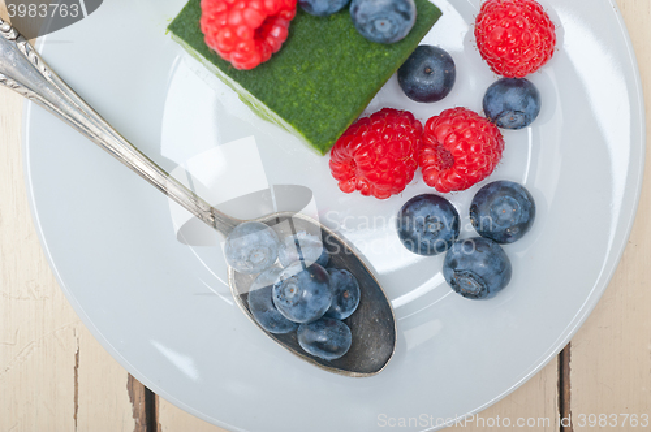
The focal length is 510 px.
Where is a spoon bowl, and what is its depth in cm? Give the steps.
Pixel: (360, 323)
Edge pixels: (261, 217), (386, 364)
Apparent size = √((386 − 261)² + (364 − 217)²) = 193 px
Real size ≈ 5.2 cm
Depth = focal length × real size ÷ apparent size = 510 × 5.2 ÷ 193 = 13.7 cm
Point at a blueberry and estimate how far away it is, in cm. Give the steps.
Pixel: (427, 224)
Edge pixels: (397, 228), (458, 220)
Apparent size = √((458 − 397)² + (228 − 220)²) = 62 px
Real size ≈ 1.6 cm
Depth = focal length × real size ÷ apparent size = 510 × 1.6 ÷ 62 = 13.2 cm
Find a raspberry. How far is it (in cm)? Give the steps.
Pixel: (378, 154)
Edge pixels: (339, 188), (417, 120)
Apparent size = √((417 − 339)² + (188 − 120)²) = 103 px
Real size ≈ 2.5 cm
Depth = focal length × real size ÷ apparent size = 510 × 2.5 ÷ 103 = 12.4 cm
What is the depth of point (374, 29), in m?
0.113
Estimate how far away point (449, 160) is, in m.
0.128
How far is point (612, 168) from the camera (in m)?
0.129
